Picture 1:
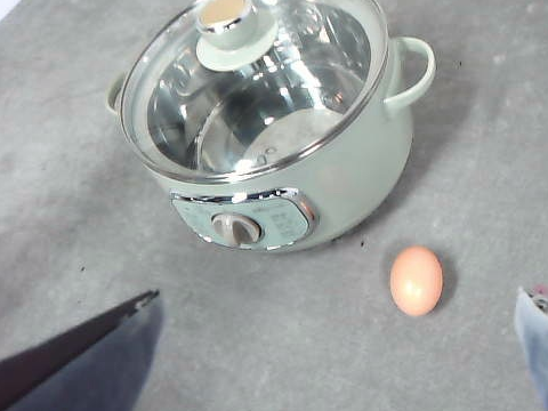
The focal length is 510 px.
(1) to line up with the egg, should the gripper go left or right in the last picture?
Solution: Right
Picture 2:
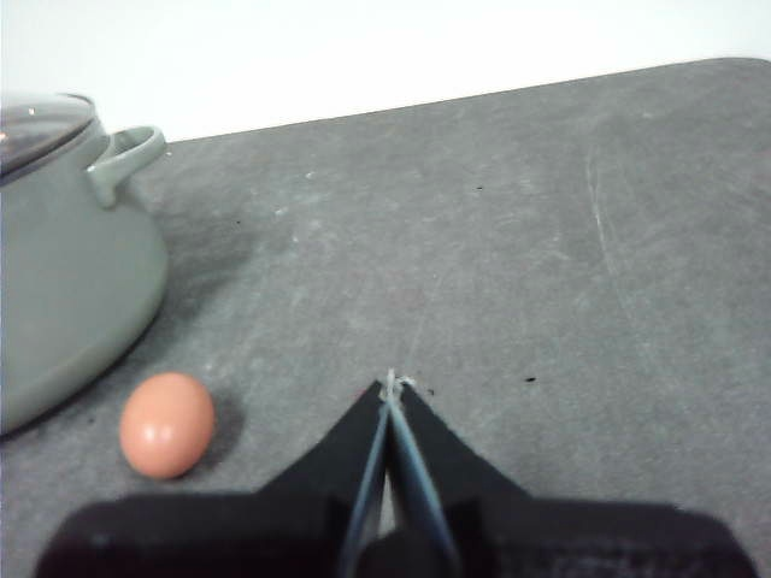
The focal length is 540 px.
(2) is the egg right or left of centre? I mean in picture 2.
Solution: Left
